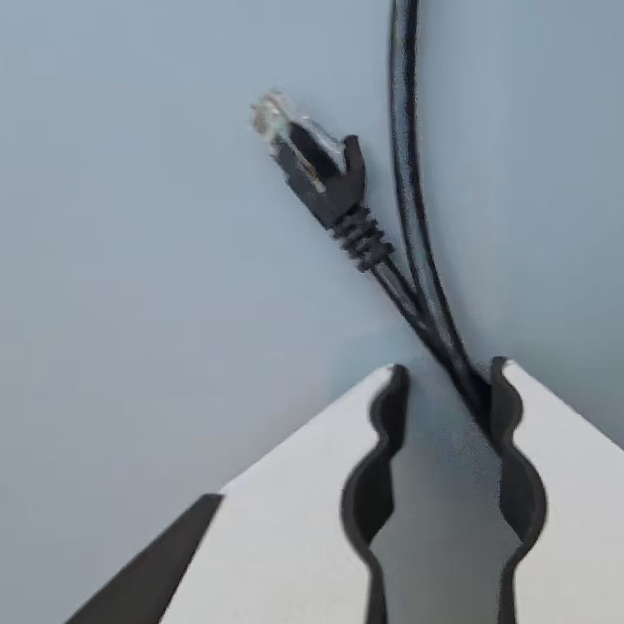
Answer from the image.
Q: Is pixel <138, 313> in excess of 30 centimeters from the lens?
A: Nope.
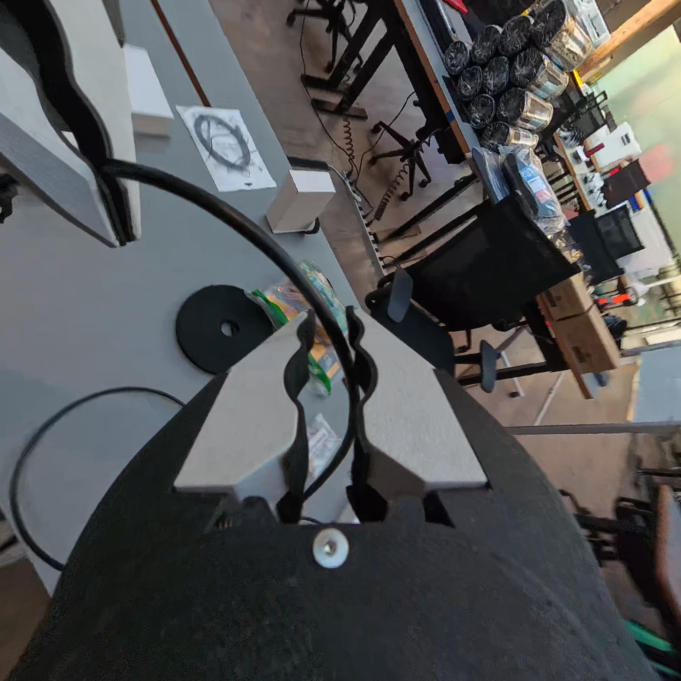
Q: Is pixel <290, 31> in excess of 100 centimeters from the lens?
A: Yep.
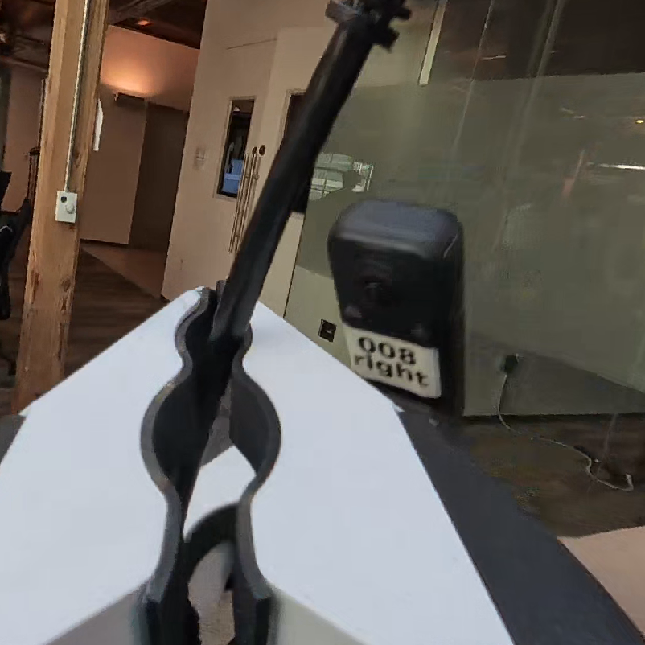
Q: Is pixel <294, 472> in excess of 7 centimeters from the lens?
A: Yep.
